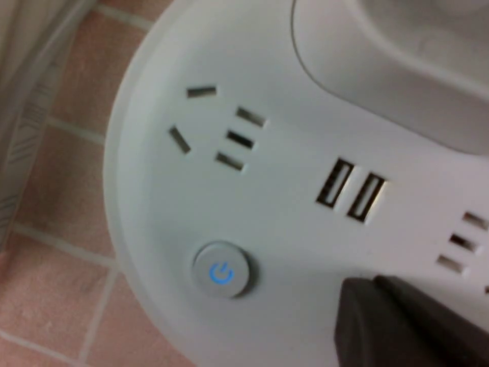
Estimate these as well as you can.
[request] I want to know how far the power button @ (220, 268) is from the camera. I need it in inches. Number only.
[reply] 4.9
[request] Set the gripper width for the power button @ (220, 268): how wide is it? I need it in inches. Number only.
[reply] 0.6
